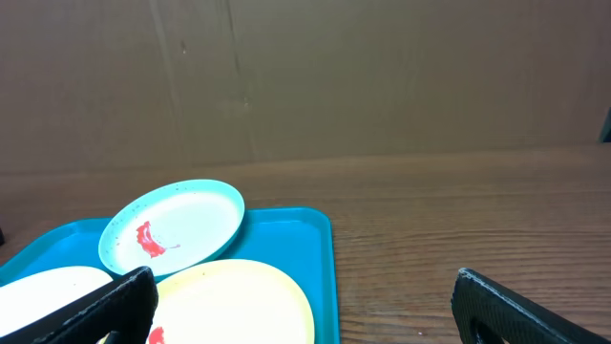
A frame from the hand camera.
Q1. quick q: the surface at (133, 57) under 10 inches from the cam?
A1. No.

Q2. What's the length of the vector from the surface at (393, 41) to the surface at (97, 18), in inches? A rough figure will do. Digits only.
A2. 21

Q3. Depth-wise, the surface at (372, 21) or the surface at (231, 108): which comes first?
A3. surface at (372, 21)

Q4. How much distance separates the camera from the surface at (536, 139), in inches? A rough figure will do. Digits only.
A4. 22

